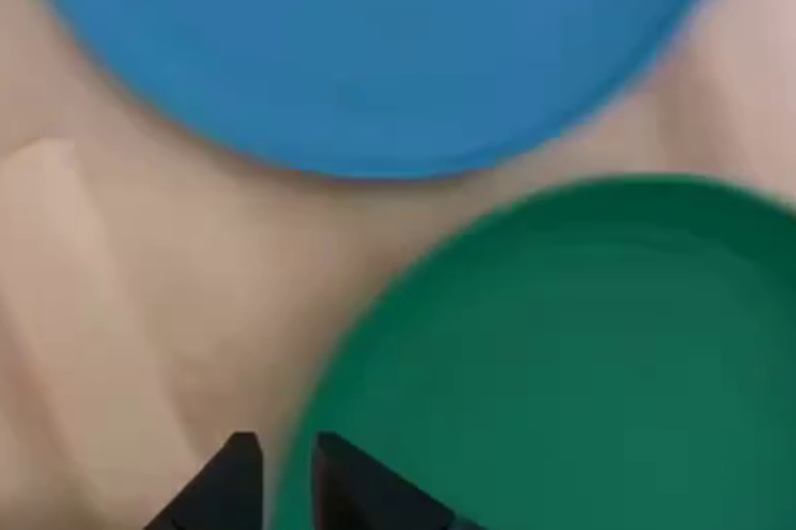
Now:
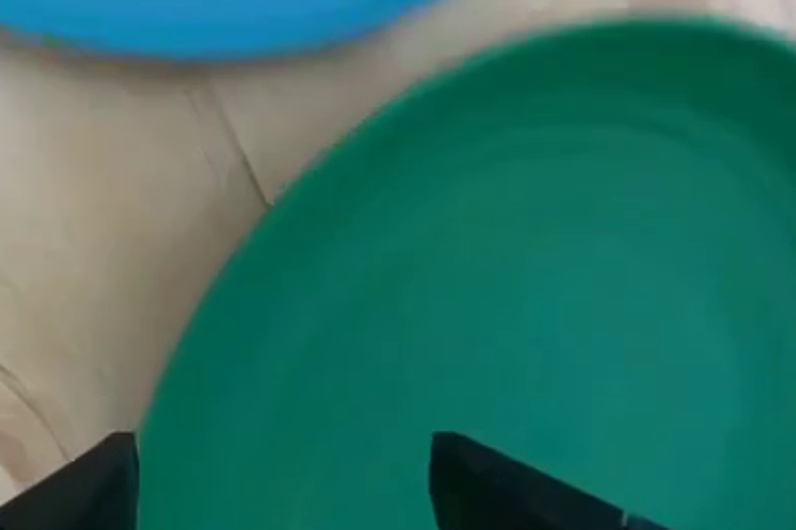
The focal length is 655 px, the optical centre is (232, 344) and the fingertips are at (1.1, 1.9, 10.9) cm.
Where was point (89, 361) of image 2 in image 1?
[265, 357]
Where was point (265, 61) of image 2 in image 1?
[406, 184]
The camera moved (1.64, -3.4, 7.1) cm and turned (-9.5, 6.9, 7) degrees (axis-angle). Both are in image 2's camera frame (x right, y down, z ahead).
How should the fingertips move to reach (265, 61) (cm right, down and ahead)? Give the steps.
Match in image 1: (406, 184)
Lens distortion: small
With the camera's turn undone = (406, 184) rotated by (9.5, -6.9, -7) degrees = (303, 52)
Parallax in x = 303 − 265 = 38 px
Pixels from centre = 303 − 232 = 71 px
Depth = (focal length × move right − pixels from centre × move ahead) ÷ parallax = (655 × 1.64 − 71 × 7.1) ÷ 38 = (1074.2 − 504.1) ÷ 38 = 570.1 ÷ 38 = 15.0 cm
Right of the camera = (x − centre x) × depth ÷ focal length = (265 − 232) × 15.0 ÷ 655 = 0.8 cm
Down from the camera = (y − centre y) × depth ÷ focal length = (61 − 344) × 15.0 ÷ 655 = -6.5 cm
From the fingertips = (right, down, depth) − fingertips = (0.8, -6.5, 15.0) − (1.1, 1.9, 10.9) = (-0.3, -8.4, 4.1) cm
Between the fingers? no
